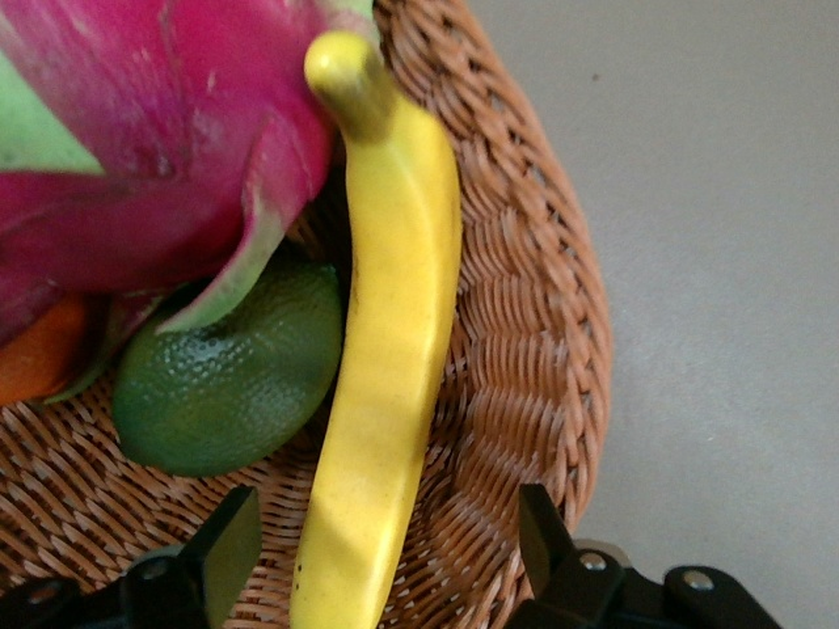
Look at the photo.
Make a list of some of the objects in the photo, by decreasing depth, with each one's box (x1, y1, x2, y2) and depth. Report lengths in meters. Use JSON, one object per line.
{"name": "brown wicker basket", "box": [0, 0, 611, 629], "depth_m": 0.173}
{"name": "orange fruit", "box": [0, 294, 107, 405], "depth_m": 0.143}
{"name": "yellow banana", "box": [290, 31, 461, 629], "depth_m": 0.140}
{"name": "pink dragon fruit", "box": [0, 0, 372, 345], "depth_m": 0.114}

